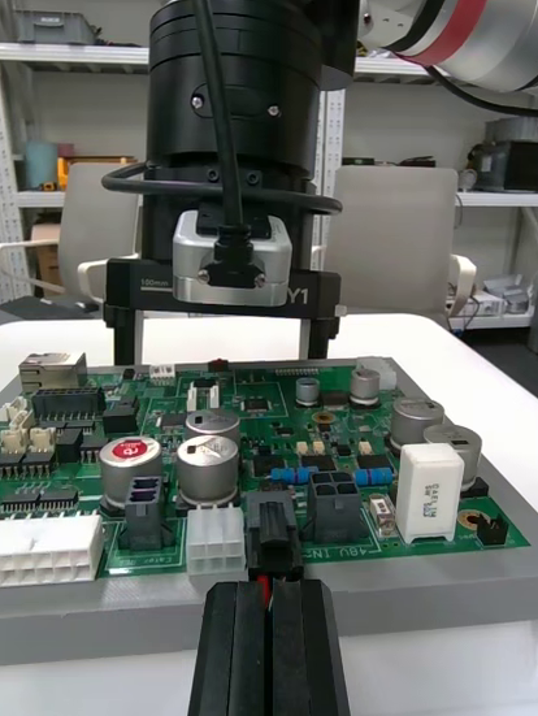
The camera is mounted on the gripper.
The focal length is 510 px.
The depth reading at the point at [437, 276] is 6 ft.
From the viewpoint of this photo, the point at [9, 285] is 8 ft away.
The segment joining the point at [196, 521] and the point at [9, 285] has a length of 8 ft.
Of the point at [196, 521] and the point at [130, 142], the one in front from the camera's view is the point at [196, 521].
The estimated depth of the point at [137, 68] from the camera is 8 ft.
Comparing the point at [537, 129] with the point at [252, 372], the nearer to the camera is the point at [252, 372].
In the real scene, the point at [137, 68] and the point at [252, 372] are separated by 8 ft, point to point.
